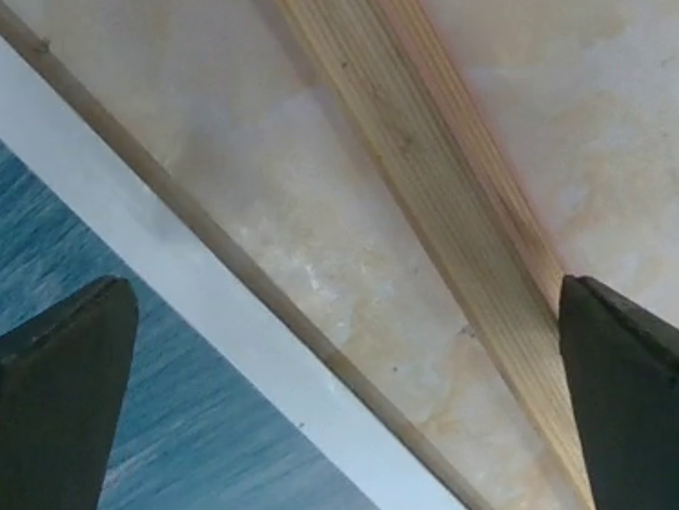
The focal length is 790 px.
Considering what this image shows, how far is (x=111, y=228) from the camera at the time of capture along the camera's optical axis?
168 millimetres

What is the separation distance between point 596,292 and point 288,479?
0.101 m

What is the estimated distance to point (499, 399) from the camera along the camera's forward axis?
185 mm

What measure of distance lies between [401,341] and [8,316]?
0.089m

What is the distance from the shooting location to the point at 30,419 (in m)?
0.102

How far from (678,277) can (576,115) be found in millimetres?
44

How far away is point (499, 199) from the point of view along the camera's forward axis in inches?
6.28

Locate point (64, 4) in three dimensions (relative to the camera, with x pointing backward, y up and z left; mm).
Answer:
(-147, 48, 53)

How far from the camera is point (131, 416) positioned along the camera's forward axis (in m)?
0.193

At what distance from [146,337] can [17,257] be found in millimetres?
33

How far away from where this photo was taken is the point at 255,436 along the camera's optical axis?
0.193 metres

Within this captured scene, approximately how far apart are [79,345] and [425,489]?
0.108 metres

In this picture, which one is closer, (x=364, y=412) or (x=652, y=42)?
(x=652, y=42)

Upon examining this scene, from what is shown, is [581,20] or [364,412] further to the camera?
[364,412]

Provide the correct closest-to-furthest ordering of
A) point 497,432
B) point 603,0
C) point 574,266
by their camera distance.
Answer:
point 603,0 → point 574,266 → point 497,432

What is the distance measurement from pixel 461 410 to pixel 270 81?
3.51 inches

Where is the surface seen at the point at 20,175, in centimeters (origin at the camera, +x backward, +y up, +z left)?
(-16.3, 1.7, 6.6)

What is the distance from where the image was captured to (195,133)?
6.23 inches

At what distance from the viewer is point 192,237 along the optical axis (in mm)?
168

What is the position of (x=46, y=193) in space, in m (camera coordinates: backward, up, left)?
(-0.165, 0.013, 0.062)

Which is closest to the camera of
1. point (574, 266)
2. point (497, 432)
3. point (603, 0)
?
point (603, 0)

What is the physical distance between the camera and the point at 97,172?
16.2cm

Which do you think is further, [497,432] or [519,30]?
[497,432]
